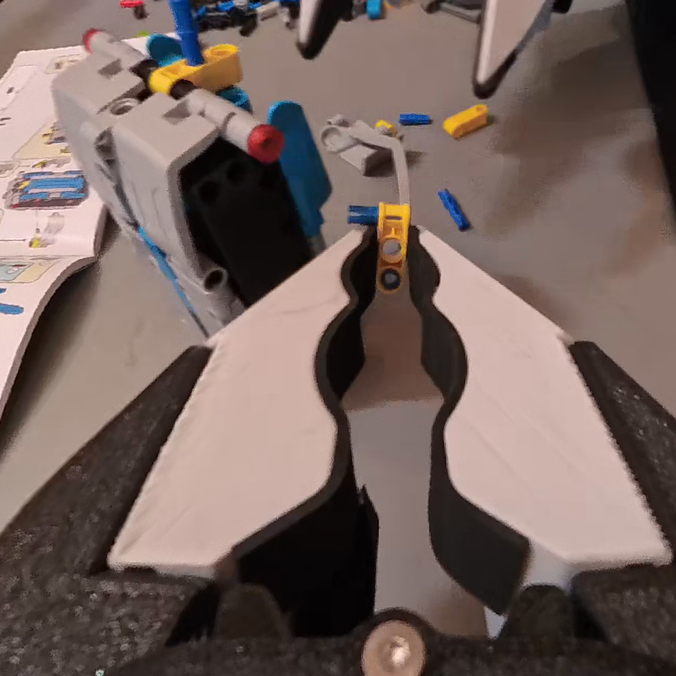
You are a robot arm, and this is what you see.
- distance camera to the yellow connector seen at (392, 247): 145 millimeters
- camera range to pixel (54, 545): 71 millimeters
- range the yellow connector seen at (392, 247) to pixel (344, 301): 45 millimeters
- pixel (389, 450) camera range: 198 millimeters
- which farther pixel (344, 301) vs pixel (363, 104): pixel (363, 104)
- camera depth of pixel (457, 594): 171 millimeters
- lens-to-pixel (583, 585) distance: 62 millimeters
